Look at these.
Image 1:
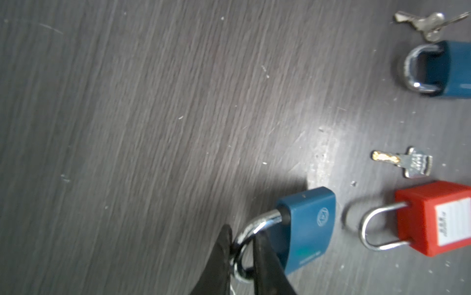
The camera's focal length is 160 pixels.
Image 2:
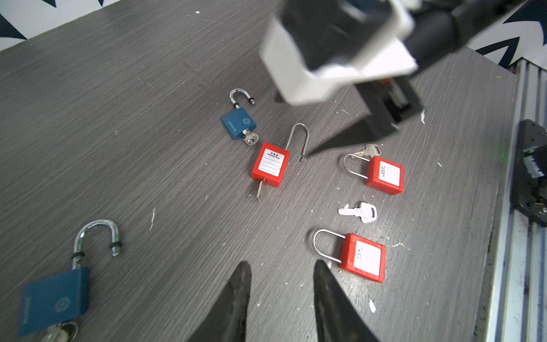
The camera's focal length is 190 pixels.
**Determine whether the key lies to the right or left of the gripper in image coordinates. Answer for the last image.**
right

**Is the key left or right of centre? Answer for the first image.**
right

